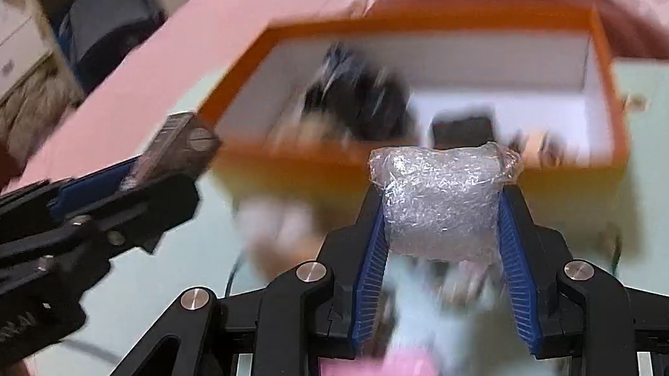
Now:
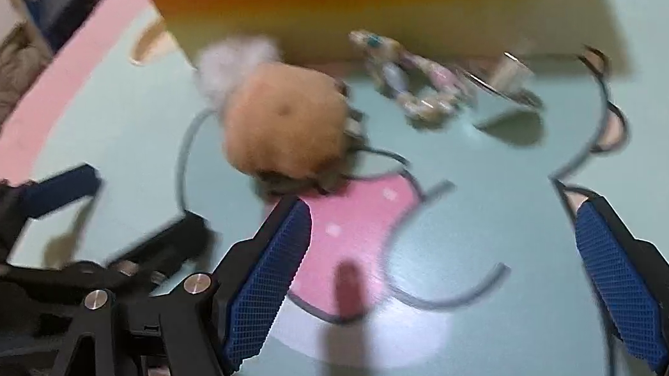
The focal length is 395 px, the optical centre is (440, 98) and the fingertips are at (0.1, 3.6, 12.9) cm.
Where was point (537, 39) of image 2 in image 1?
[559, 226]
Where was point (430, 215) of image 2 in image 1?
out of view
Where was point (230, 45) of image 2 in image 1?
[269, 203]
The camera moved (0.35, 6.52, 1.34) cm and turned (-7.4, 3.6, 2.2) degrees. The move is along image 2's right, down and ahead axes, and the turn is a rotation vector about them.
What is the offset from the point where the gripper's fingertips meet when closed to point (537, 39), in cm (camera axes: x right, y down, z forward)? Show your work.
In image 1: (559, 226)
Lens distortion: too large to triangulate
Depth ≈ 17.8 cm
Right of the camera = (x − centre x) × depth ÷ focal length = (537 − 440) × 17.8 ÷ 395 = 4.4 cm
Down from the camera = (y − centre y) × depth ÷ focal length = (39 − 98) × 17.8 ÷ 395 = -2.7 cm
From the fingertips = (right, down, depth) − fingertips = (4.4, -2.7, 17.8) − (0.1, 3.6, 12.9) = (4.3, -6.3, 4.9) cm
Between the fingers? no
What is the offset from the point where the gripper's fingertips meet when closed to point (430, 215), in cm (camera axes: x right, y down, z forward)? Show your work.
In image 1: out of view, so can't triangulate
Depth ≈ 13.9 cm
Right of the camera ≈ -0.4 cm
Down from the camera ≈ 4.3 cm
From the fingertips = (right, down, depth) − fingertips = (-0.4, 4.3, 13.9) − (0.1, 3.6, 12.9) = (-0.5, 0.7, 1.0) cm
Between the fingers? maybe
